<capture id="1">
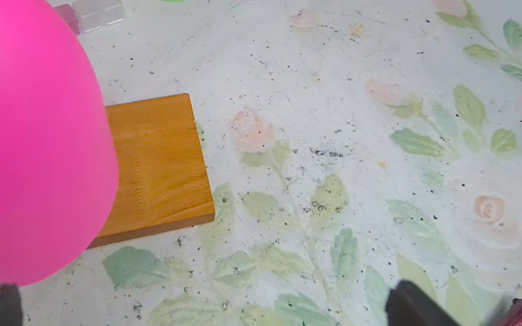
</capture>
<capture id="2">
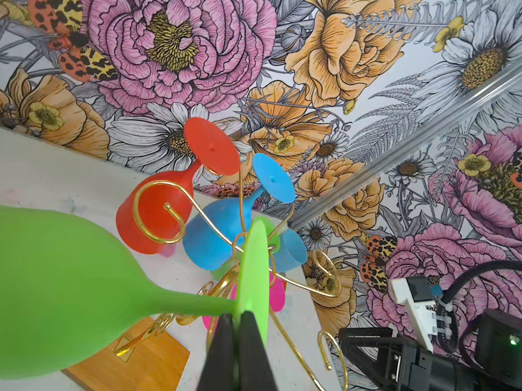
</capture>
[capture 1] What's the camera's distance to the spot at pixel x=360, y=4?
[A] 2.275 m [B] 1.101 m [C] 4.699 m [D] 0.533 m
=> D
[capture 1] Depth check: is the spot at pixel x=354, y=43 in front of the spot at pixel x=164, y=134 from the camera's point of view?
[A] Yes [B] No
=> B
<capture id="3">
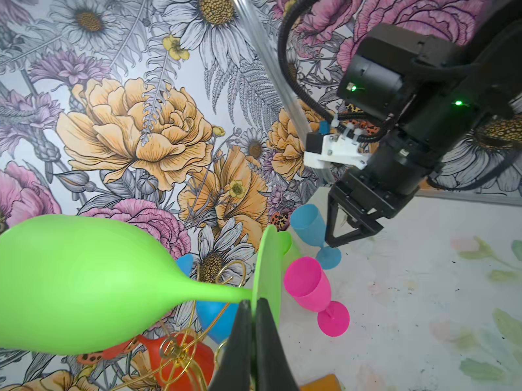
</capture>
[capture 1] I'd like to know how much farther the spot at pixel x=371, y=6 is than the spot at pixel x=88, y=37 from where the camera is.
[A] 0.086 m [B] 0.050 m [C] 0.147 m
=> A
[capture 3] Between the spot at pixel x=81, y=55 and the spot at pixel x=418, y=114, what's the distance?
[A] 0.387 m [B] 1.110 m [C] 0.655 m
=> C
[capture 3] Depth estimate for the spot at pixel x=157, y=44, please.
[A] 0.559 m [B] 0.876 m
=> A
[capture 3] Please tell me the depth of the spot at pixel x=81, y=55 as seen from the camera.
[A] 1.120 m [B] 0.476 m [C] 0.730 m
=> B
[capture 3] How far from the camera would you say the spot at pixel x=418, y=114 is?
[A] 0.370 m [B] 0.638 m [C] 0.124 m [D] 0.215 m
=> D
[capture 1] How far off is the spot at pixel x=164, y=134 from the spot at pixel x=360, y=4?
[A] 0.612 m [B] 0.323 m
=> B
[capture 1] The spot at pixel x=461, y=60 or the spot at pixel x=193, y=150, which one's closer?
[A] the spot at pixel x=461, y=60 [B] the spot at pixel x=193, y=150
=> B
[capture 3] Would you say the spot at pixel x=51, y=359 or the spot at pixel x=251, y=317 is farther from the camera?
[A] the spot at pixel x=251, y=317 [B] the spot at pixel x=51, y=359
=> B
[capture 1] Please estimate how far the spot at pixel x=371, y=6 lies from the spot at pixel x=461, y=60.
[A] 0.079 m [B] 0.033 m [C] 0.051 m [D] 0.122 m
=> D
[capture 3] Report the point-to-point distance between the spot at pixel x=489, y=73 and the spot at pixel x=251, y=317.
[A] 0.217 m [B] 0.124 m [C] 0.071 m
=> A
